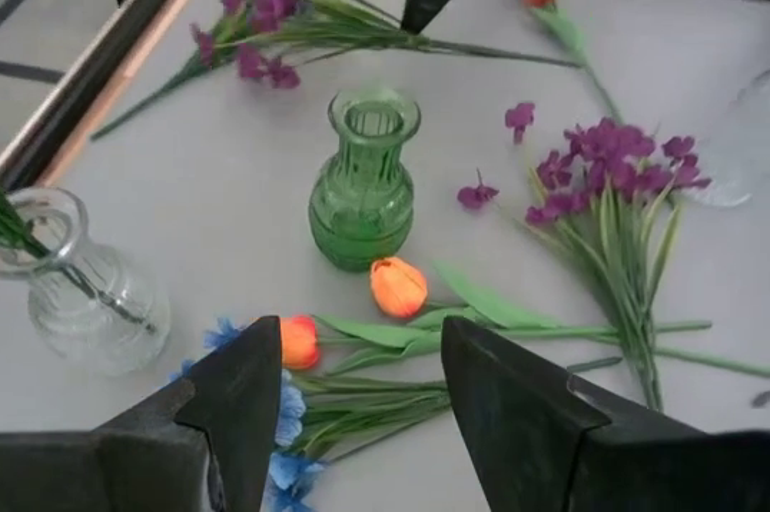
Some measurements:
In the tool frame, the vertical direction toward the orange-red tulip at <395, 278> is down.
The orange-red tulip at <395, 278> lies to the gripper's right.
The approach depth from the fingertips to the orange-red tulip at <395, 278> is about 193 mm.
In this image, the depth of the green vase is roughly 283 mm.
